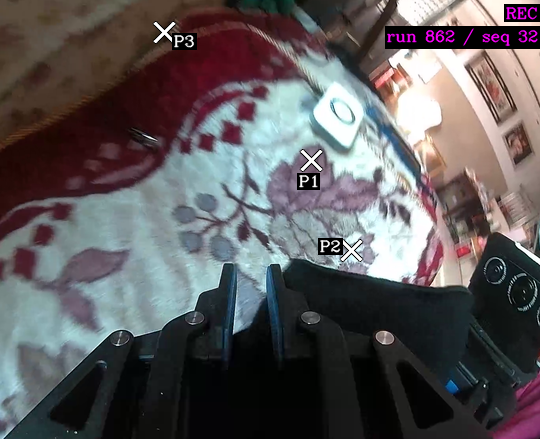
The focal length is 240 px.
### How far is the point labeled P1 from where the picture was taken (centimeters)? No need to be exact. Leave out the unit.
28

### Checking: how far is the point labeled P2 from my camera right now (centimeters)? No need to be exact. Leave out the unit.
29

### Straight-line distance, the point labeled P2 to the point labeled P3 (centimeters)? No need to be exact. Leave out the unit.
38

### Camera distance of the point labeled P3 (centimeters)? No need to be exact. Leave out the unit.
23

